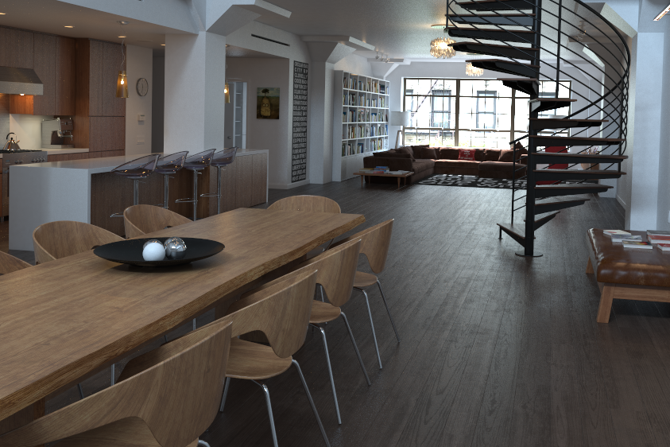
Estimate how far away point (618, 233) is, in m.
6.369
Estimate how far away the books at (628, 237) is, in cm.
606.2
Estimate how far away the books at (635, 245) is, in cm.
579.1
